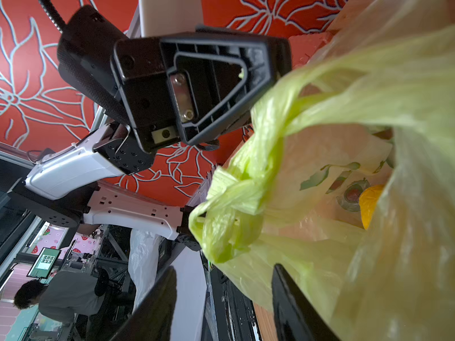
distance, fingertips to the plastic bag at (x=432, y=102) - 9.6 cm.
